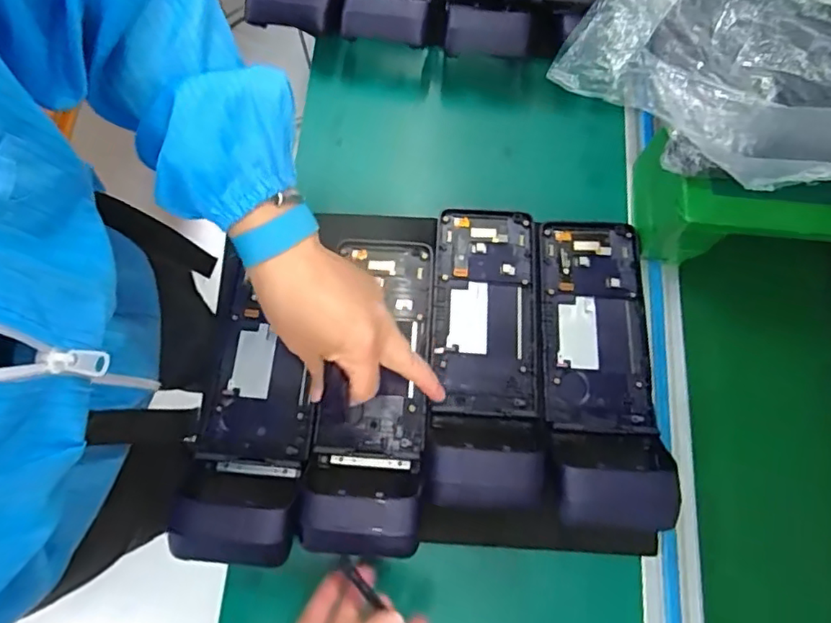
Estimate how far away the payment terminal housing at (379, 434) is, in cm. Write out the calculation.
Endpoints: (383, 241), (354, 557)
Real size ≈ 23.8 cm
Apparent size = sqrt((383 - 354)^2 + (557 - 241)^2) = 317 px
Focal length ≈ 570 px
Depth = focal length * real size / apparent size = 570 * 23.8 / 317 = 42.8 cm
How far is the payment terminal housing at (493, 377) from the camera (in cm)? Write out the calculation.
Endpoints: (485, 211), (485, 509)
Real size ≈ 22.8 cm
Apparent size = 509 - 211 = 298 px
Depth = focal length * real size / apparent size = 570 * 22.8 / 298 = 43.6 cm
